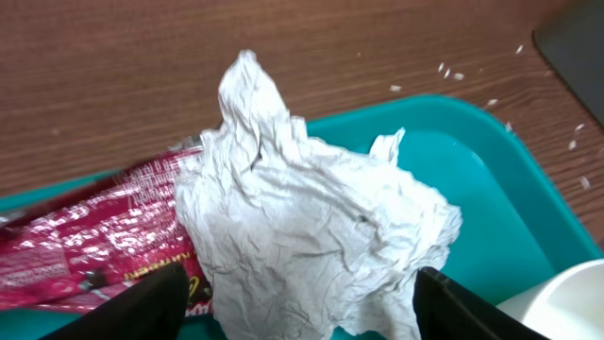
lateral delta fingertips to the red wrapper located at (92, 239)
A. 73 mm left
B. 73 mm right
A
